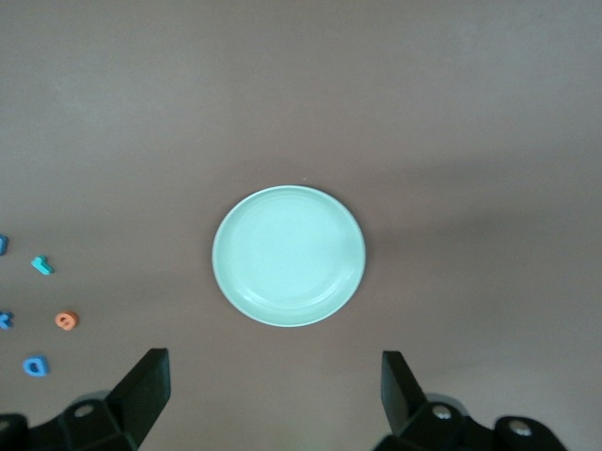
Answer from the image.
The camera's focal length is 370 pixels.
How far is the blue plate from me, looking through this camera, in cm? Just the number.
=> 48.9
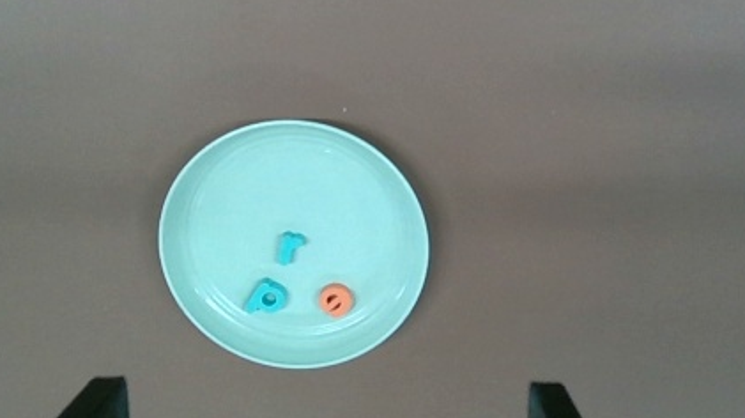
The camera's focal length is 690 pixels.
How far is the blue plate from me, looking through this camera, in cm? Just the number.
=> 50.9
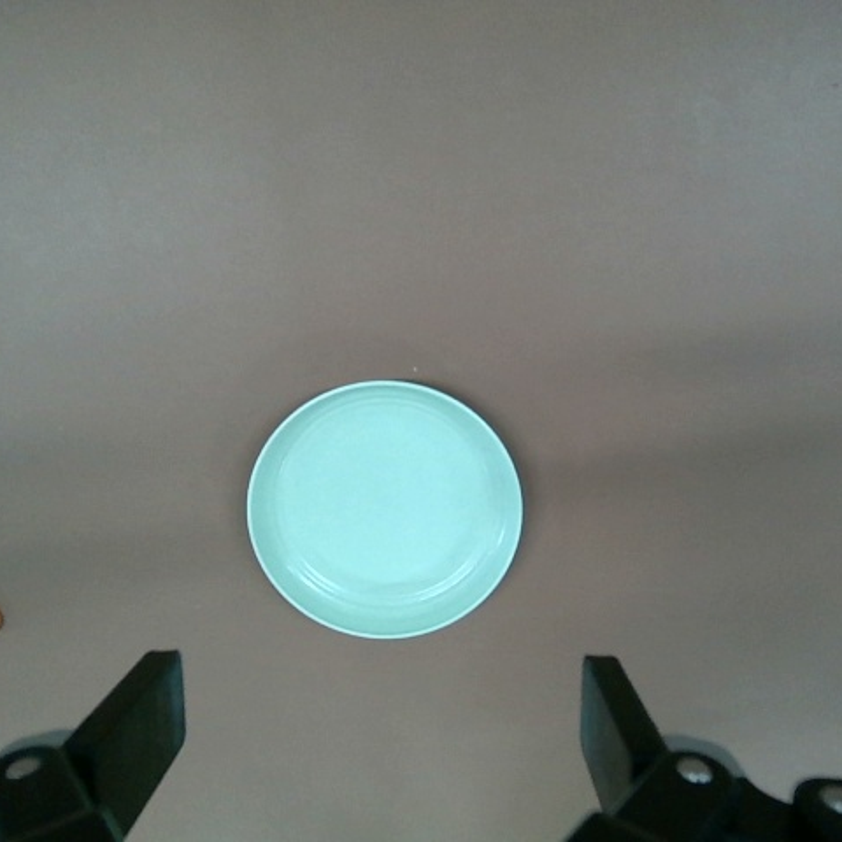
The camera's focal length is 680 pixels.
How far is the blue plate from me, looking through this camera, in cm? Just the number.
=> 50.2
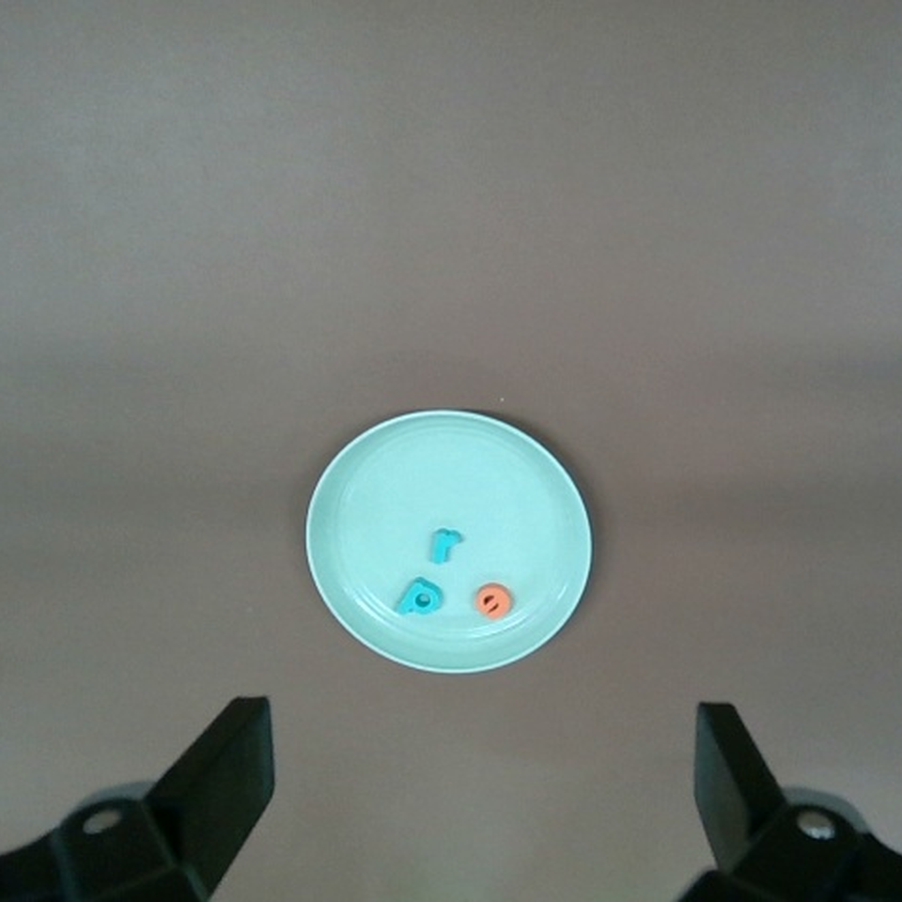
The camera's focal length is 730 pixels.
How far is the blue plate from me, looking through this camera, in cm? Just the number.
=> 51.2
